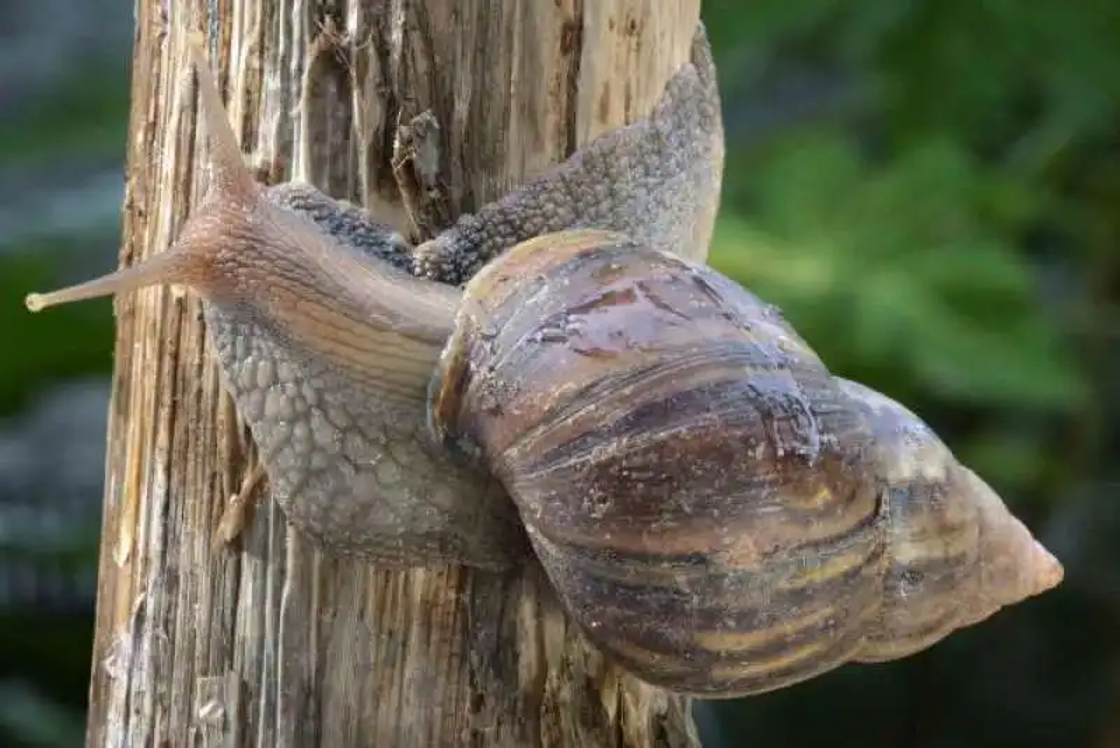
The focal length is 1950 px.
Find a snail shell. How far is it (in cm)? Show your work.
Location: (716, 472)
Edges: (458, 315), (968, 624)
Size in pixels = √((968 − 458)² + (624 − 315)²) = 596 px
True size ≈ 7.5 cm
Depth = focal length × true size / size in pixels = 1950 × 7.5 / 596 = 24.5 cm
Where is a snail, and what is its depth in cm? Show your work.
Location: (587, 415)
Edges: (181, 233), (1042, 590)
Size in pixels = √((1042 − 181)² + (590 − 233)²) = 932 px
True size ≈ 12.2 cm
Depth = focal length × true size / size in pixels = 1950 × 12.2 / 932 = 25.5 cm
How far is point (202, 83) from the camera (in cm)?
26.1
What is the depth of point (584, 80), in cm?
26.9
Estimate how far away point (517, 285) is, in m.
0.252
